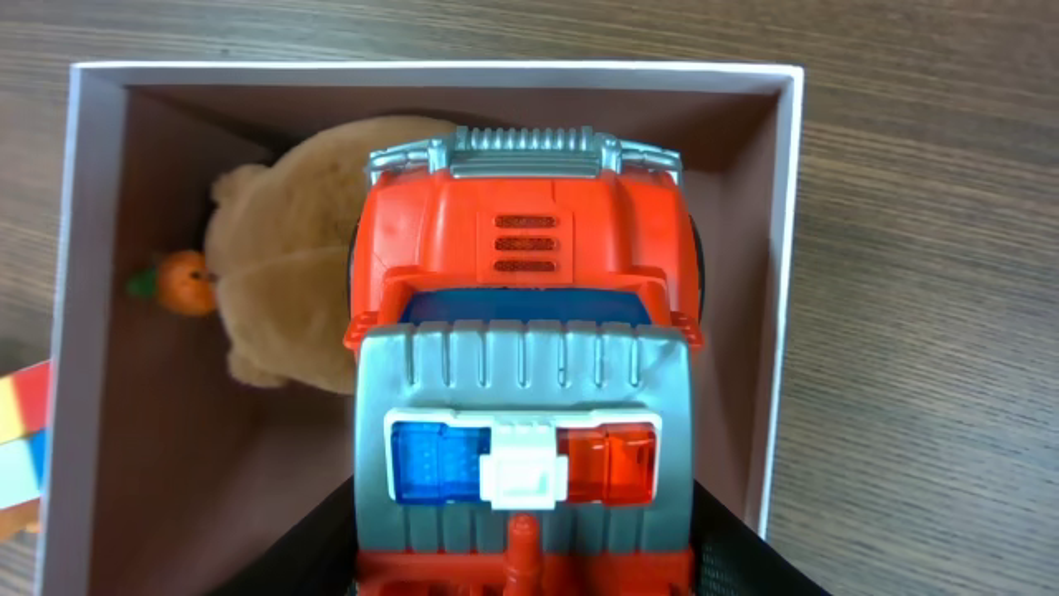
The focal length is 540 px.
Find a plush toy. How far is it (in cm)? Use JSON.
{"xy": [272, 283], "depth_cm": 15.7}
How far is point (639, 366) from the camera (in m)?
0.07
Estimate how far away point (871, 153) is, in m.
0.20
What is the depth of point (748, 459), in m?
0.14
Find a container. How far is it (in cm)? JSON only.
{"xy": [100, 413], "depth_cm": 16.0}
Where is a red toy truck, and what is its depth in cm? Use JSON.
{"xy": [517, 315], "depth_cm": 7.5}
